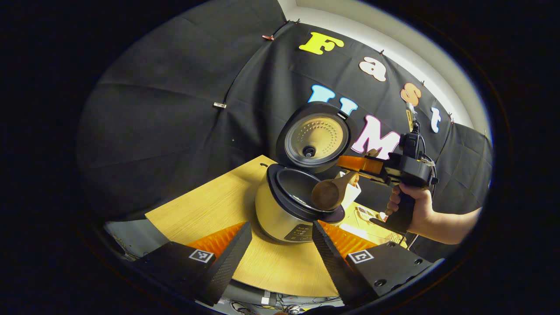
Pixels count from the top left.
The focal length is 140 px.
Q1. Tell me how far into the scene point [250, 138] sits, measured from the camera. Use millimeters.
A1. 867 millimeters

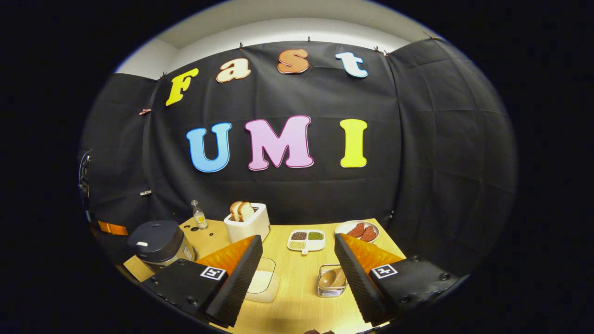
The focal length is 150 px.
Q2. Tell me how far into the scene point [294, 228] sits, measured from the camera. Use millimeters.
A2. 693 millimeters

